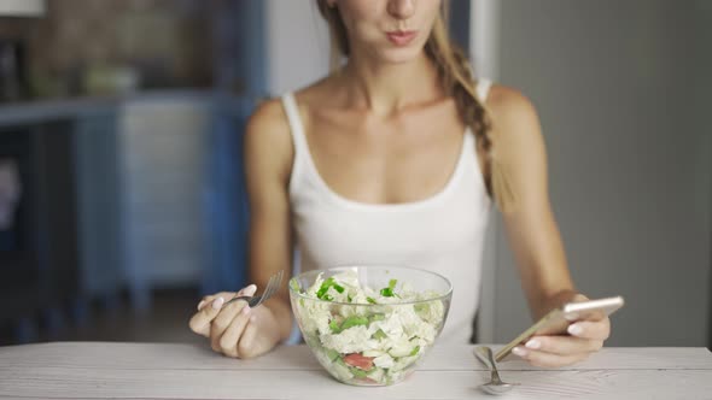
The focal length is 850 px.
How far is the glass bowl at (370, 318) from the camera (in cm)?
101.0
